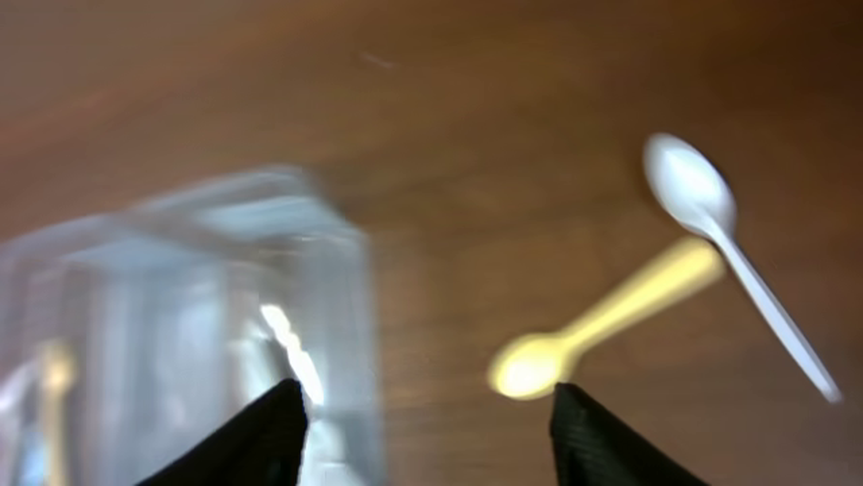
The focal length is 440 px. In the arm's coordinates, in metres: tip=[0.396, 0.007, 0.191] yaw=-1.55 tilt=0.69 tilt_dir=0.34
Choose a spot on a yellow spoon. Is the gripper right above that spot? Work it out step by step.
Yellow spoon: at (534, 359)
Where the gripper would land: (507, 362)
Offset right in the picture ≈ 0.017 m
Offset up in the picture ≈ 0.002 m
Picture right, in the arm's axes = (cos(yaw), sin(yaw)) = (cos(-1.55), sin(-1.55)) = (0.021, -1.000)
Picture up, in the arm's axes = (-sin(yaw), cos(yaw)) = (1.000, 0.021)
Move = offset right × picture right + offset up × picture up = 0.017 × (0.021, -1.000) + 0.002 × (1.000, 0.021) = (0.002, -0.017) m
Target = tip + move = (0.396, 0.007) + (0.002, -0.017) = (0.398, -0.010) m
Length of the move = √(0.002² + (-0.017)²) = 0.017 m
Lined up (within 0.02 m)? 0.017 < 0.02, so yes
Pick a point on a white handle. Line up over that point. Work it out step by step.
White handle: at (789, 335)
Where the gripper would land: (507, 362)
Offset right in the picture ≈ 0.160 m
Offset up in the picture ≈ 0.017 m
Picture right, in the arm's axes = (cos(yaw), sin(yaw)) = (cos(-1.55), sin(-1.55)) = (0.021, -1.000)
Picture up, in the arm's axes = (-sin(yaw), cos(yaw)) = (1.000, 0.021)
Move = offset right × picture right + offset up × picture up = 0.160 × (0.021, -1.000) + 0.017 × (1.000, 0.021) = (0.020, -0.160) m
Target = tip + move = (0.396, 0.007) + (0.020, -0.160) = (0.416, -0.153) m
Length of the move = √(0.020² + (-0.160)²) = 0.161 m
Lined up already (within 0.02 m)? 0.161 ≥ 0.02, so no
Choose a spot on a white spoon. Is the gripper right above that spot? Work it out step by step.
White spoon: at (691, 189)
Where the gripper would land: (507, 362)
Offset right in the picture ≈ 0.117 m
Offset up in the picture ≈ 0.105 m
Picture right, in the arm's axes = (cos(yaw), sin(yaw)) = (cos(-1.55), sin(-1.55)) = (0.021, -1.000)
Picture up, in the arm's axes = (-sin(yaw), cos(yaw)) = (1.000, 0.021)
Move = offset right × picture right + offset up × picture up = 0.117 × (0.021, -1.000) + 0.105 × (1.000, 0.021) = (0.107, -0.115) m
Target = tip + move = (0.396, 0.007) + (0.107, -0.115) = (0.503, -0.108) m
Length of the move = √(0.107² + (-0.115)²) = 0.157 m
Lined up (within 0.02 m)? 0.157 ≥ 0.02, so no
